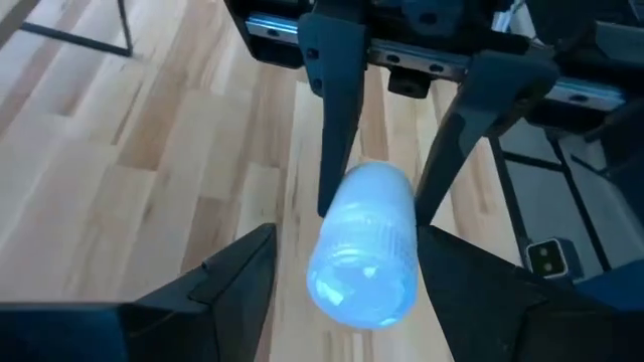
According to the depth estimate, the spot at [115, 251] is 28.4 centimetres from the camera.
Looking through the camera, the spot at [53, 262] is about 26.6 centimetres away.
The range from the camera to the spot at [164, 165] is 33.5 centimetres.
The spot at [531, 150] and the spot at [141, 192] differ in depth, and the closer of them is the spot at [141, 192].
